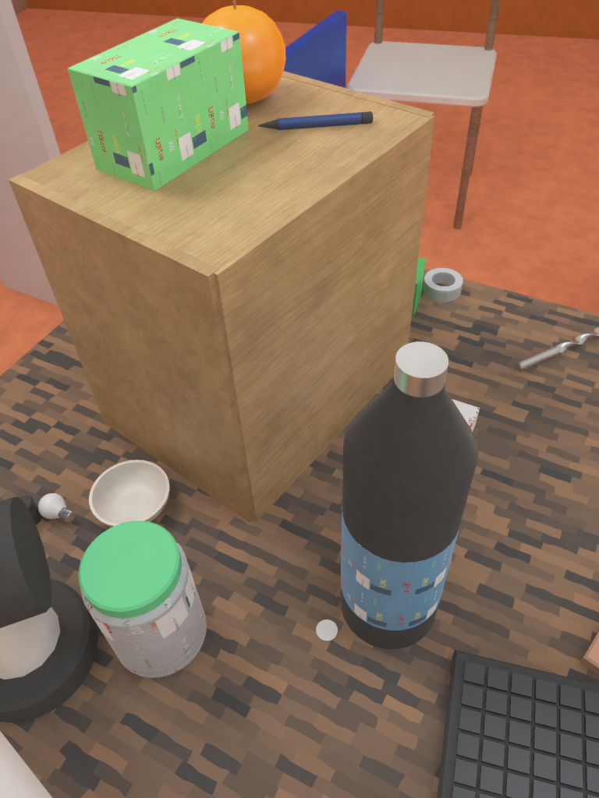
(1) Check: the bottle located at [403, 500] nearer than 29 cm to camera?
[a] Yes
[b] No
Solution: b
(2) Say the depth of the coin located at [327, 630].
[a] 18 cm
[b] 33 cm
[c] 104 cm
[d] 59 cm
Solution: d
(3) How far is the spot at pixel [23, 642] from where the picture was taken?
[a] 30 cm
[b] 51 cm
Solution: b
(4) Compared with the spot at pixel [330, 440], is the spot at pixel [176, 626] farther from the camera?
[a] Yes
[b] No
Solution: b
(5) Does the camera see the spot at pixel [391, 577] from a shorter distance than the spot at pixel [382, 42]?
[a] No
[b] Yes
Solution: b
(6) depth of the spot at pixel [373, 333]
[a] 69 cm
[b] 37 cm
[c] 131 cm
Solution: a
